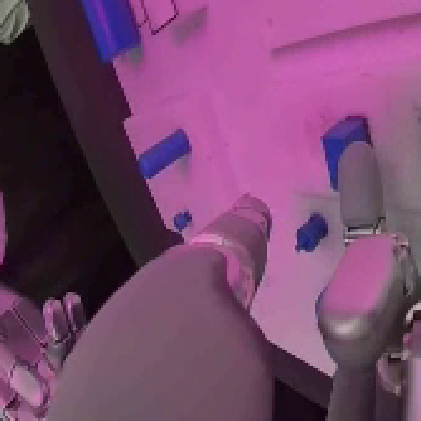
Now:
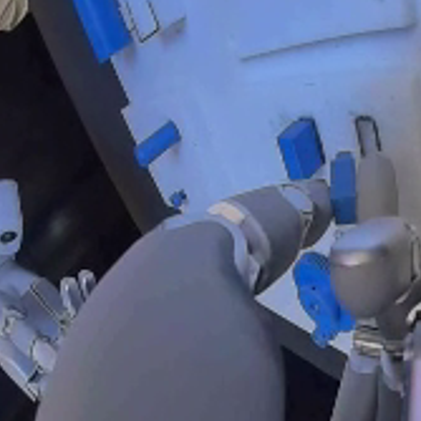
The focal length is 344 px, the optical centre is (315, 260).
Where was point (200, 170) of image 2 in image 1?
[211, 189]
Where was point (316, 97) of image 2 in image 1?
[370, 90]
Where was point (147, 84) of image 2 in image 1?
[155, 89]
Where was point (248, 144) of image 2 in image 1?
[273, 155]
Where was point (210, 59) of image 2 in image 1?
[234, 54]
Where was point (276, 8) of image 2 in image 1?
out of view
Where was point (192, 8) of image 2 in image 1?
out of view
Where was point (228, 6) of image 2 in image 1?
out of view
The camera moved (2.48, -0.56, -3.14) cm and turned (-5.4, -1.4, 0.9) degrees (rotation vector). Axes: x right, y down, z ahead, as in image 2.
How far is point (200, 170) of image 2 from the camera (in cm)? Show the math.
Same point in image 1: (211, 189)
Lens distortion: too large to triangulate
Depth by eye ≈ 27.9 cm
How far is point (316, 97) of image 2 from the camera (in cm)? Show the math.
Same point in image 1: (370, 90)
Lens distortion: too large to triangulate
Depth by eye ≈ 15.7 cm
